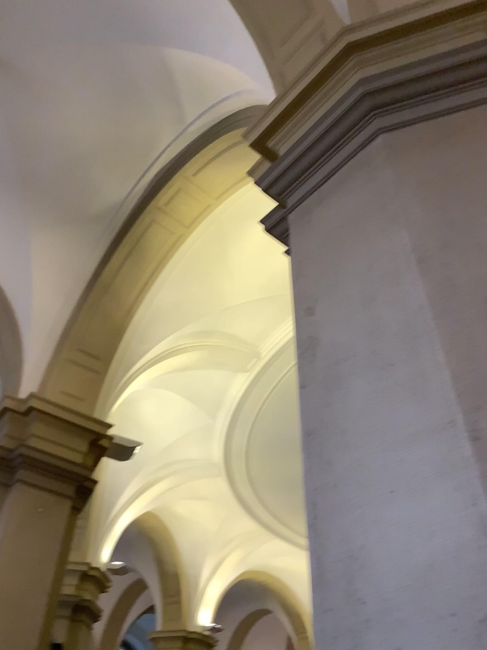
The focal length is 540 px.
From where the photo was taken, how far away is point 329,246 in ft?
7.25

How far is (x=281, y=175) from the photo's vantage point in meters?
2.72

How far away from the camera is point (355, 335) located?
183 centimetres

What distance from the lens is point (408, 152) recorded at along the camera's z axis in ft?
7.08

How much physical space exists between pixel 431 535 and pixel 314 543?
1.28ft

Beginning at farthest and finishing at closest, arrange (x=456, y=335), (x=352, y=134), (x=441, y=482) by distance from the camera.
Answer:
(x=352, y=134)
(x=456, y=335)
(x=441, y=482)

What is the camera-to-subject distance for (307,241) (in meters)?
2.39

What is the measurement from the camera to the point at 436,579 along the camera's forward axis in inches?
48.1

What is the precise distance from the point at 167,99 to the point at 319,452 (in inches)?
161

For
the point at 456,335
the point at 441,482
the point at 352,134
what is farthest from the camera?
the point at 352,134

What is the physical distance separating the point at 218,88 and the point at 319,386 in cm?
333

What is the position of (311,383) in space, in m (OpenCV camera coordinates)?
(0.24, 0.21, 1.90)

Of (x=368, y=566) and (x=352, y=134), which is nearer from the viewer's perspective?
(x=368, y=566)

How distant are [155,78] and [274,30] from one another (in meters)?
1.56

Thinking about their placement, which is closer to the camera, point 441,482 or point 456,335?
point 441,482

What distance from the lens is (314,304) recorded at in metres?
2.10

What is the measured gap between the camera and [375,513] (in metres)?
1.43

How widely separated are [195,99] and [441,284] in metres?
3.72

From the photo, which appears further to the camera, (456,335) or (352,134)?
(352,134)

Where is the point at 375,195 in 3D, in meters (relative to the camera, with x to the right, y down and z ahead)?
(0.51, -0.50, 2.12)

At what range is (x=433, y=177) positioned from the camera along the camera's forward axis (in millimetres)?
1997

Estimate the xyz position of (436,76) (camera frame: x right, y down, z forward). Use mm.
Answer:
(819, -1056, 2312)

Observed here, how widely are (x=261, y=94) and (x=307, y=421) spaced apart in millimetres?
2888
